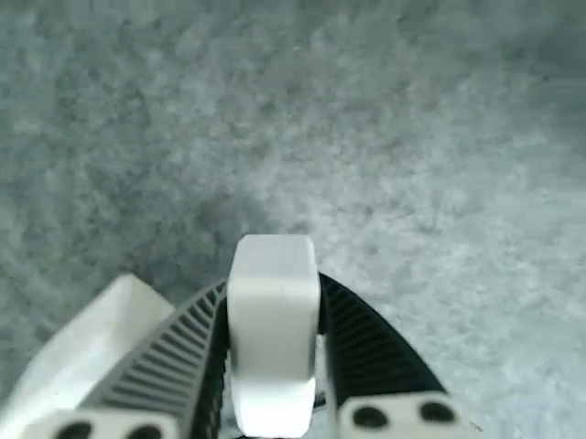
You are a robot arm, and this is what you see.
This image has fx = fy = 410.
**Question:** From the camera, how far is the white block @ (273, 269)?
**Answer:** Roughly 10.5cm.

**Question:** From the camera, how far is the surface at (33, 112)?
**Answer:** Roughly 10.6cm.

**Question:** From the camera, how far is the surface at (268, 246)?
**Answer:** Roughly 11.2cm.

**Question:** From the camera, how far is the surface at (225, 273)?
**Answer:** Roughly 13.4cm.

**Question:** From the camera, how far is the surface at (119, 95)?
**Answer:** Roughly 11.0cm.

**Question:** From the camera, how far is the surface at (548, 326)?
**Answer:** Roughly 17.9cm.

